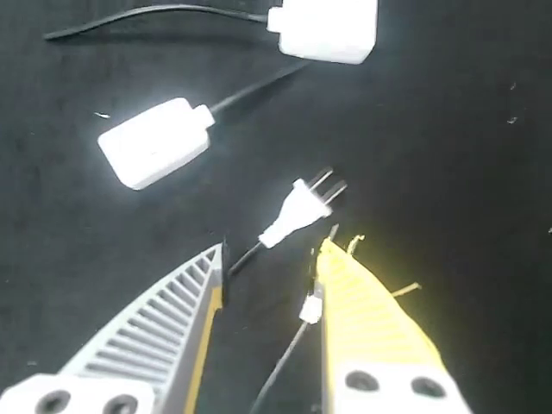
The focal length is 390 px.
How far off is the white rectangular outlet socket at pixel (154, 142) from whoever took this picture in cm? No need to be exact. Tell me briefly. 20 cm from the camera.
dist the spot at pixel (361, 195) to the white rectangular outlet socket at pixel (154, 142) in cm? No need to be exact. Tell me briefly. ~11 cm
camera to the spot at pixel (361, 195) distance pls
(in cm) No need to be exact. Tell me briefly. The spot at pixel (361, 195) sits about 22 cm away.
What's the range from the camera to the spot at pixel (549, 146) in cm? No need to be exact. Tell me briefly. 22 cm.
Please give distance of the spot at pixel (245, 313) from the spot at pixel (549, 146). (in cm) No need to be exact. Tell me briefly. Estimated: 19 cm.
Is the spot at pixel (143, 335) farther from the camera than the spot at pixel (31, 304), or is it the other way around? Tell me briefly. The spot at pixel (31, 304) is deeper.
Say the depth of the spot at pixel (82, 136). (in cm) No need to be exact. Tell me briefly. I'd estimate 22 cm.
